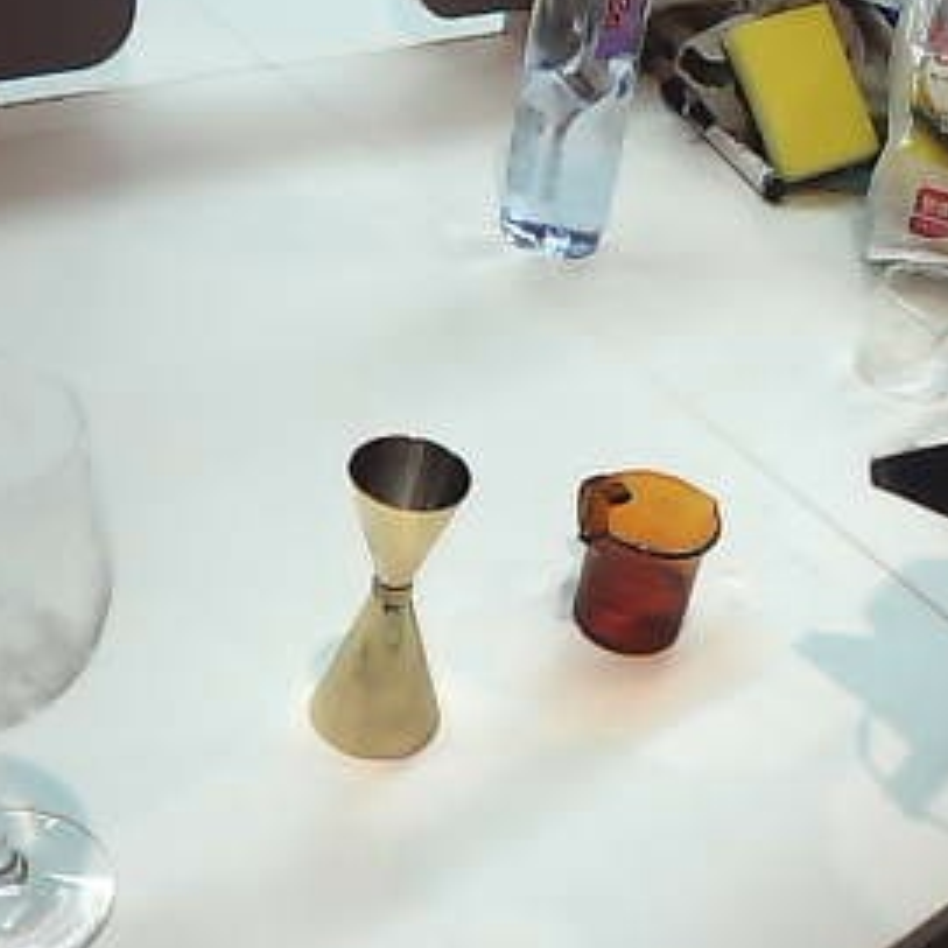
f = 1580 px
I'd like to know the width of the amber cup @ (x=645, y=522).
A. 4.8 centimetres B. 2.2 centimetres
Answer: A
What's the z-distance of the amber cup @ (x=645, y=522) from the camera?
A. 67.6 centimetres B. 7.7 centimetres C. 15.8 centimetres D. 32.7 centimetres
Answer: A
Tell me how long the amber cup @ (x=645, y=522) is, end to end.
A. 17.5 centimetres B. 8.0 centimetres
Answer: B
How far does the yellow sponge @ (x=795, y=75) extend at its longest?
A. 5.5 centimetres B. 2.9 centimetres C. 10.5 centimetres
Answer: C
